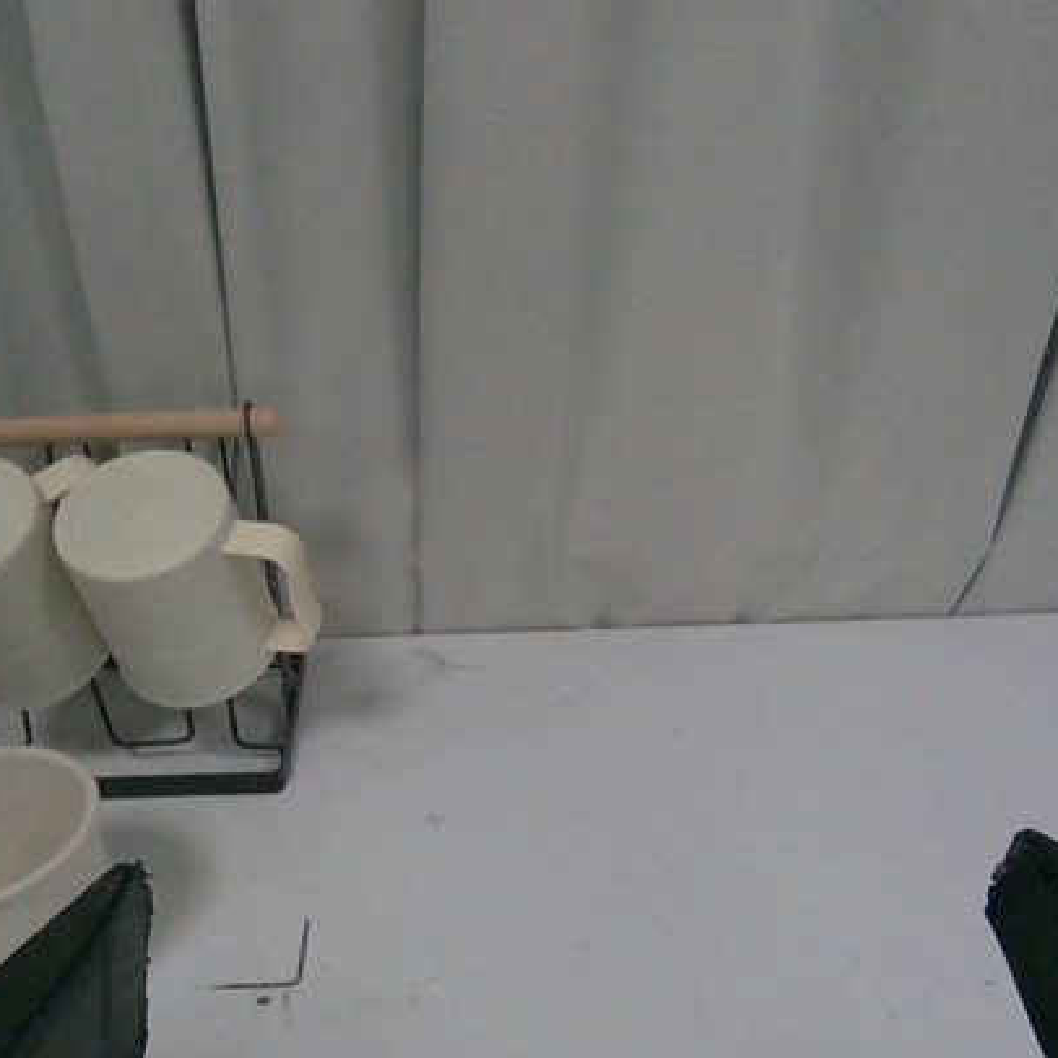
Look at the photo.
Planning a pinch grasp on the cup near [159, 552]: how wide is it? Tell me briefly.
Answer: A grasp on the cup near [159, 552] requires a jaw opening of about 8.5 centimeters.
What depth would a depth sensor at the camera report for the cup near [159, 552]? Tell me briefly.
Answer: Seen from the camera, the cup near [159, 552] lies at a depth of 42.5 centimeters.
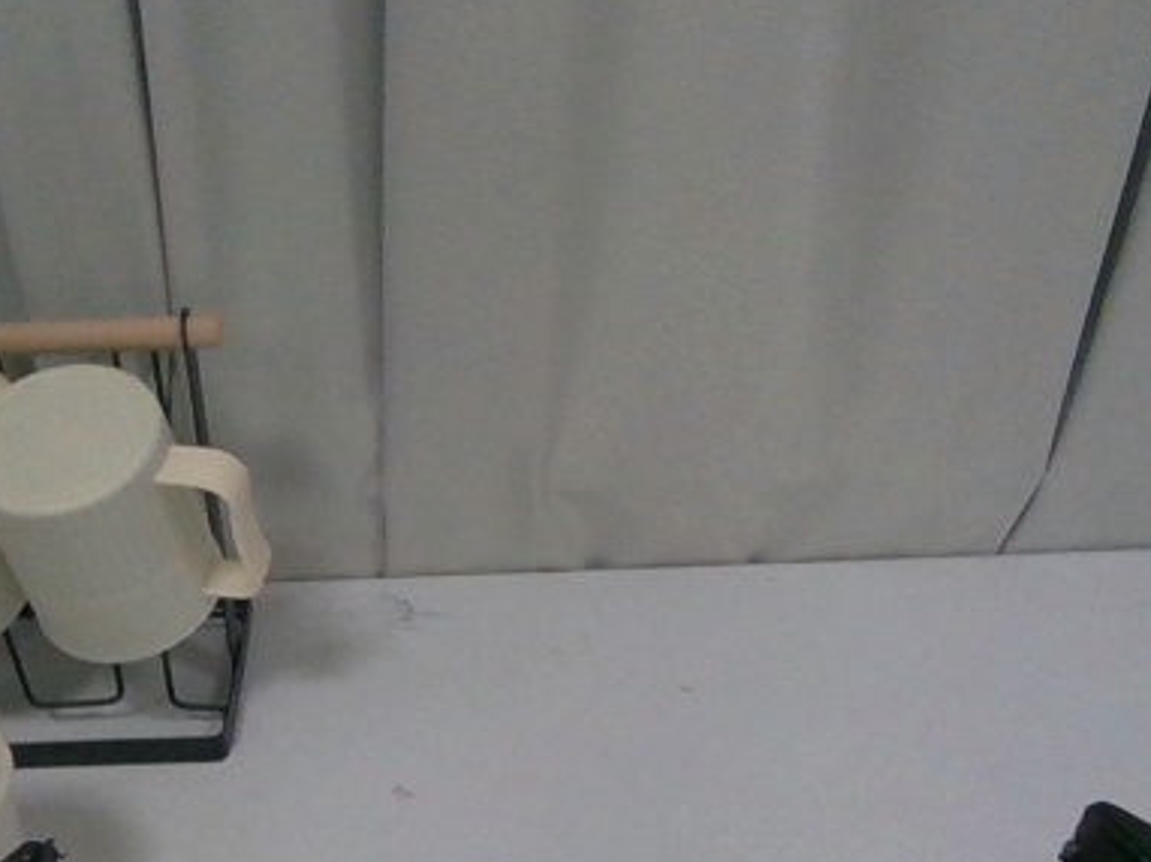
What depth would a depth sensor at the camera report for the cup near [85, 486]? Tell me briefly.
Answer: Seen from the camera, the cup near [85, 486] lies at a depth of 42.4 centimeters.
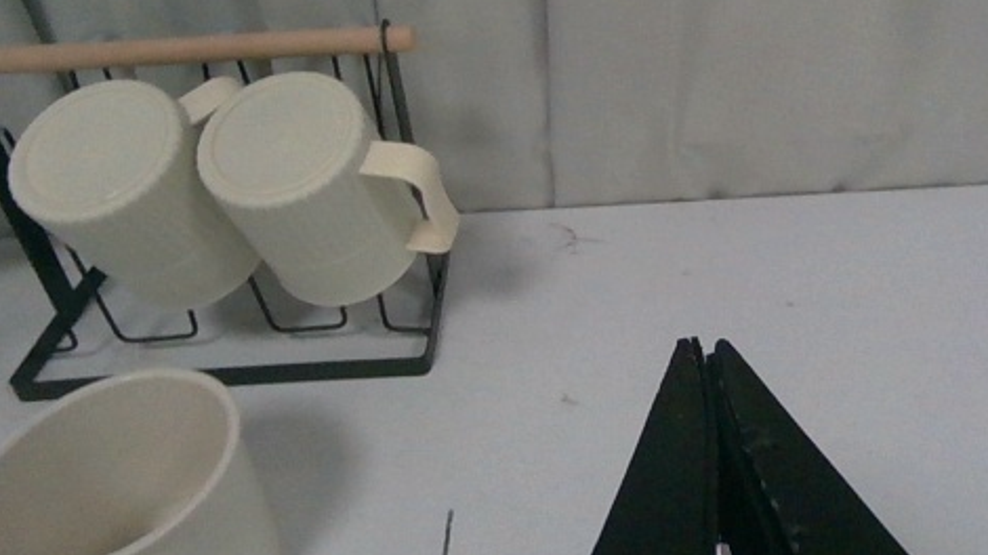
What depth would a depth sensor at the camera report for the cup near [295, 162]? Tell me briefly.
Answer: Seen from the camera, the cup near [295, 162] lies at a depth of 36.5 centimeters.
